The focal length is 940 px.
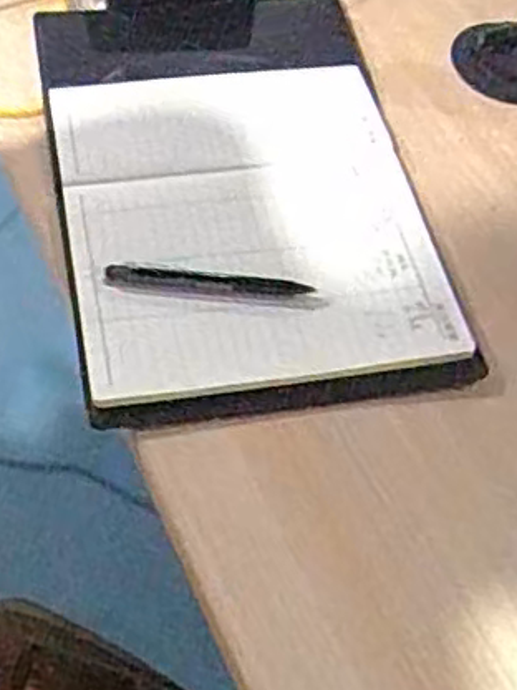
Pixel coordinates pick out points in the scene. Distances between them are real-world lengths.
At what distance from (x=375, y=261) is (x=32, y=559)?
87.9 centimetres

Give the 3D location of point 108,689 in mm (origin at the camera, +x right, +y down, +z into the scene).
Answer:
(-192, 431, 1223)

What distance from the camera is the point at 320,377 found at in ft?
2.031

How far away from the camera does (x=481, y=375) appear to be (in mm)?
632

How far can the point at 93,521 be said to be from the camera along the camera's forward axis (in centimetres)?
136.1

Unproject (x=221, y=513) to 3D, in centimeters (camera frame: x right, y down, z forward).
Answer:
(-2.3, 9.6, 55.8)

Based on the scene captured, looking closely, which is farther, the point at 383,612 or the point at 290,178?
the point at 290,178

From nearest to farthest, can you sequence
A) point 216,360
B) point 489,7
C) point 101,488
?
point 216,360
point 489,7
point 101,488

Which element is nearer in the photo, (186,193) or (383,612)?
(383,612)

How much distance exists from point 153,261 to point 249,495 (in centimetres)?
16.7

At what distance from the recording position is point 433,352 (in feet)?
2.061

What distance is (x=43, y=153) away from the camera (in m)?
0.679

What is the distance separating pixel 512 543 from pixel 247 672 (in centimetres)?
17.9

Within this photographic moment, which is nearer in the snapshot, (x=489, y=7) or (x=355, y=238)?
(x=355, y=238)

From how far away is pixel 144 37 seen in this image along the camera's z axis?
0.743m

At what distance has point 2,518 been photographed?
53.47 inches

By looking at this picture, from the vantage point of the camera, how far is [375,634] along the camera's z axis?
0.544 m

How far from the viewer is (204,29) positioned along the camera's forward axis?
0.745 meters

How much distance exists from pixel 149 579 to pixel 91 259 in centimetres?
81.9

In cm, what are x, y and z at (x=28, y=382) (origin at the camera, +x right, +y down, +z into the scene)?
(-35.8, 5.8, 144.6)

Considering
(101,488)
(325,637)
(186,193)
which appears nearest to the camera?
(325,637)

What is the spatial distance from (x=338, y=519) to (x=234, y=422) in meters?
0.083

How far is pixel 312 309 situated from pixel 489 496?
156mm
